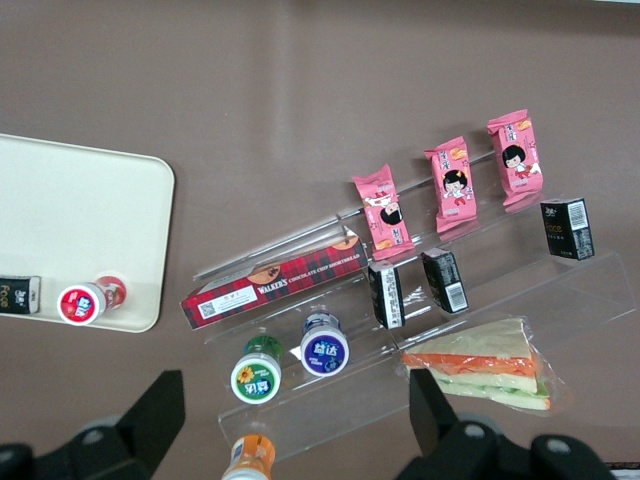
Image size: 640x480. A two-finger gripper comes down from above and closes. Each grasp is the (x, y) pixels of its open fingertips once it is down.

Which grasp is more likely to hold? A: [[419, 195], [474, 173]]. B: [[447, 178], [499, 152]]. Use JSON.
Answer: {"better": "A", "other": "finger_hits_object"}

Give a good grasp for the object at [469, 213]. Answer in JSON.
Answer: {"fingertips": [[420, 190], [475, 191]]}

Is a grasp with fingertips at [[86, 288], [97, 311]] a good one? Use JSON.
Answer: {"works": false, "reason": "too_narrow"}

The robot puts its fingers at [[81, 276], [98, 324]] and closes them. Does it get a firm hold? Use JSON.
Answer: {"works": true}

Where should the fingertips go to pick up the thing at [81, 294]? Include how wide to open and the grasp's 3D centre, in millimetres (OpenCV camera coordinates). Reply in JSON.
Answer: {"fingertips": [[80, 275], [103, 324]], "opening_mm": 74, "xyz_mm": [-322, 82, 530]}

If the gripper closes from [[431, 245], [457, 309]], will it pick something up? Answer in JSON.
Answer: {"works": false, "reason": "blocked"}

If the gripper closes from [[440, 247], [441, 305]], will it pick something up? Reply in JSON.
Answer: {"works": false, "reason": "finger_hits_object"}

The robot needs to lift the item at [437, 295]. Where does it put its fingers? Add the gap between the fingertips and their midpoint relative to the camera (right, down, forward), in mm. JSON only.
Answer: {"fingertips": [[415, 287], [468, 271]], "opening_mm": 70, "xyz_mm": [149, 49, 488]}

